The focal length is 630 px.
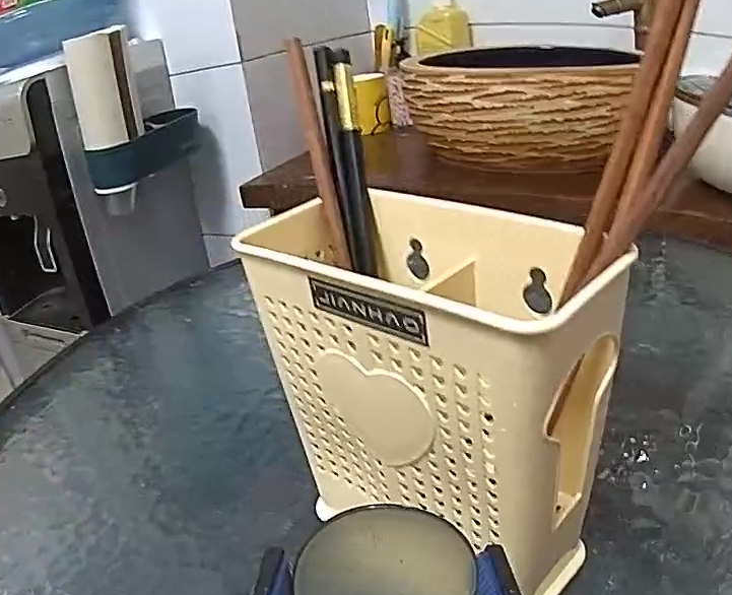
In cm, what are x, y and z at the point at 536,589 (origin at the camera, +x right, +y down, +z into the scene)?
(7.3, 12.2, 23.6)

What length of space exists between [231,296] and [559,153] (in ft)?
1.453

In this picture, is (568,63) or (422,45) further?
(422,45)

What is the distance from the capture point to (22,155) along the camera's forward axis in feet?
2.645

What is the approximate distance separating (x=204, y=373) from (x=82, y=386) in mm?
115

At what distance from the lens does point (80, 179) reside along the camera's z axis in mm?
853

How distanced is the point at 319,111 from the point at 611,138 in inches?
22.71

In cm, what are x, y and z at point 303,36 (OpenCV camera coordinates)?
(-11.0, -46.3, 103.0)

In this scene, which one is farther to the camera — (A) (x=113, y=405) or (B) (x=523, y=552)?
(A) (x=113, y=405)

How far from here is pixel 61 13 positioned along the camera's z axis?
81.5cm

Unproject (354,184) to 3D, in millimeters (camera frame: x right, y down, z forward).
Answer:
(-5, -51, 279)

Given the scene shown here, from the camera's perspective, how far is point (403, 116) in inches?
43.89

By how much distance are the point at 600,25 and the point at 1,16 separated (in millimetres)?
986

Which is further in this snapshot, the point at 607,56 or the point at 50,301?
the point at 50,301

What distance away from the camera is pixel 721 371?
38.1 cm

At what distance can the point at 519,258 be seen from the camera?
0.238 metres

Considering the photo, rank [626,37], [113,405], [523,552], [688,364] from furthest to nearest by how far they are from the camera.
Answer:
[626,37], [113,405], [688,364], [523,552]

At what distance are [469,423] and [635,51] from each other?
90.1 centimetres

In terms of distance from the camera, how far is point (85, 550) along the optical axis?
31.3 cm

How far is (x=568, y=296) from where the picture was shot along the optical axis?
21.5 cm

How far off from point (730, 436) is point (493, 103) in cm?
51.9

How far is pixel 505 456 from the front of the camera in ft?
0.623

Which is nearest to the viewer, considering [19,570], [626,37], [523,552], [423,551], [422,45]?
[423,551]
